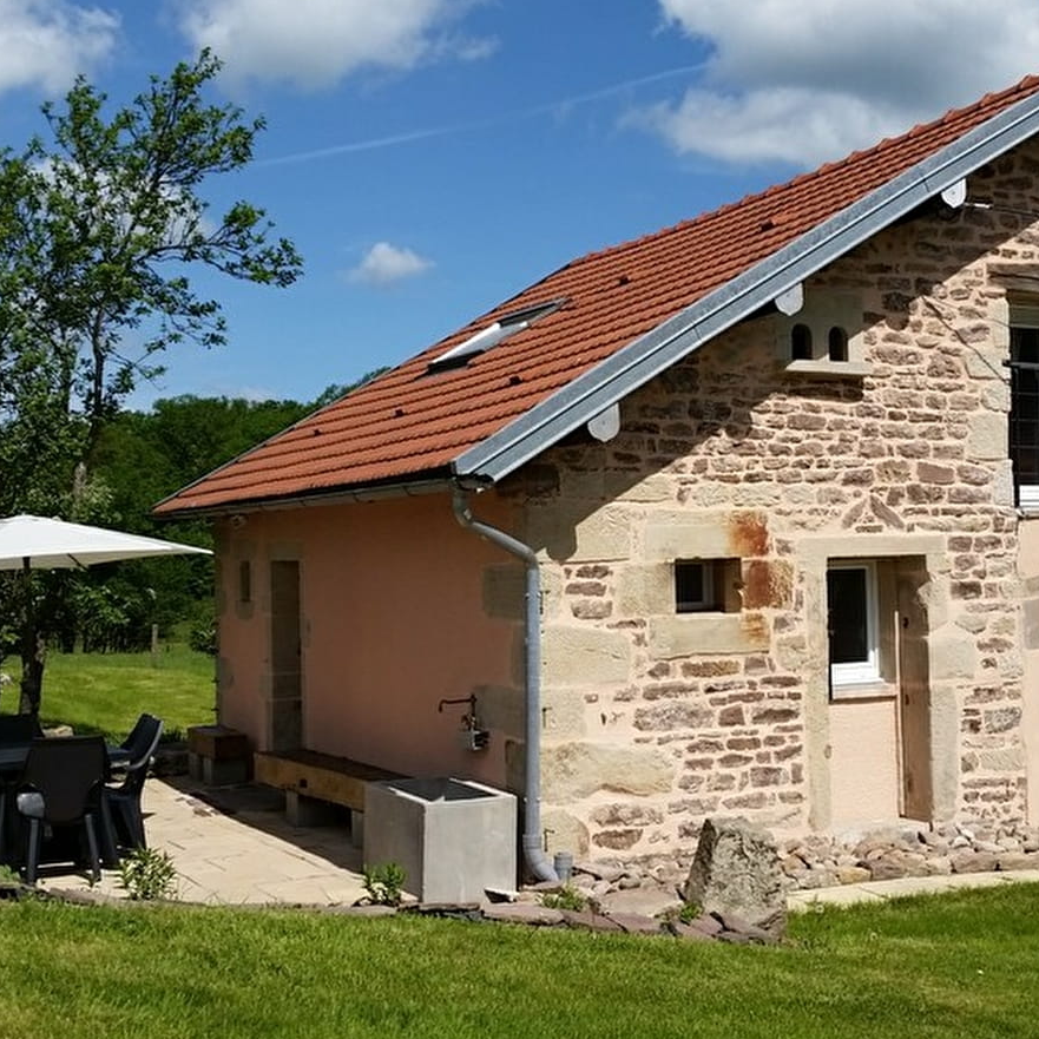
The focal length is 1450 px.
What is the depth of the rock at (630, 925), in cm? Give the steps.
Edge pixels: (606, 919), (658, 922)
Real size ≈ 26.1 cm
Size in pixels = √((658 − 606)² + (922 − 919)²) = 52 px
Distance from the camera = focal length × real size ÷ size in pixels = 1450 × 26.1 ÷ 52 = 727.8 cm
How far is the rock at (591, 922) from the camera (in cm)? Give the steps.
Edge pixels: (562, 917), (619, 926)
Real size ≈ 29.3 cm
Size in pixels = √((619 − 562)² + (926 − 917)²) = 58 px
Distance from the camera = focal length × real size ÷ size in pixels = 1450 × 29.3 ÷ 58 = 732.5 cm
